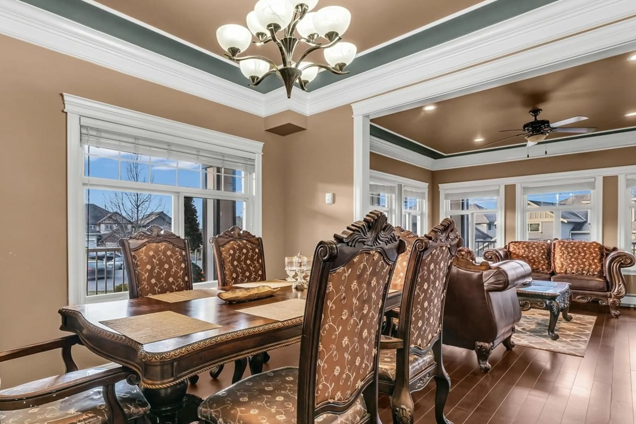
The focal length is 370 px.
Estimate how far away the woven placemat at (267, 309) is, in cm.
181.9
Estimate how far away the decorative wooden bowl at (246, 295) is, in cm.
205.3
